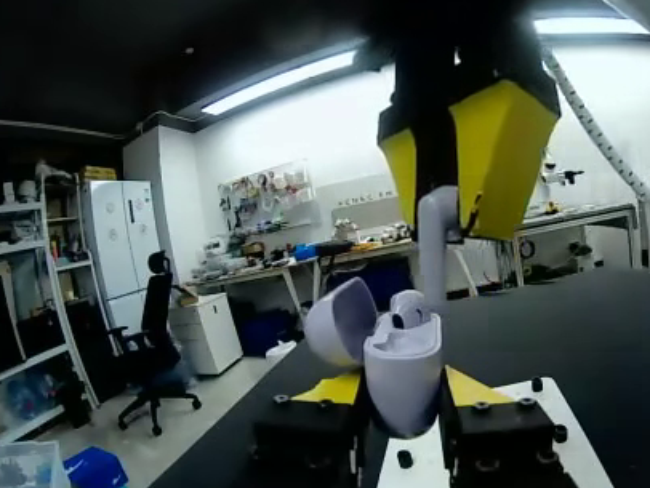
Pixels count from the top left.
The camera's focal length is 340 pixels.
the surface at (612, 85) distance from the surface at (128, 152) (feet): 17.8
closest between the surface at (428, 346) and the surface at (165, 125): surface at (428, 346)
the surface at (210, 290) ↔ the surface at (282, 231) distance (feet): 3.2
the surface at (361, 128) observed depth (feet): 10.3
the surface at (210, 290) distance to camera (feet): 11.0
